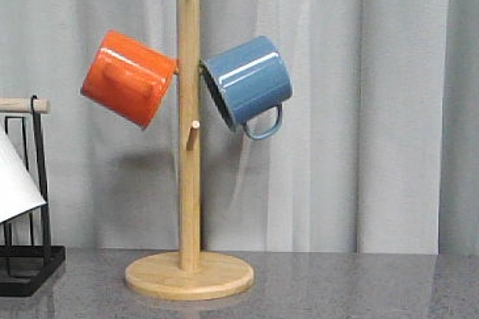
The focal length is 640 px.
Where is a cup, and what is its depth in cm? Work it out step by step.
Location: (129, 75)
Opposite edges: (93, 61), (162, 96)
Size in the image = √((162 - 93)² + (96 - 61)²) = 77 px
Physical size ≈ 6.9 cm
Depth = focal length · physical size / size in the image = 640 · 6.9 / 77 = 57.4 cm
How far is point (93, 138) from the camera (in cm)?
76.1
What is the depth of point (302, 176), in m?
0.769
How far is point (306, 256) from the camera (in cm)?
76.5
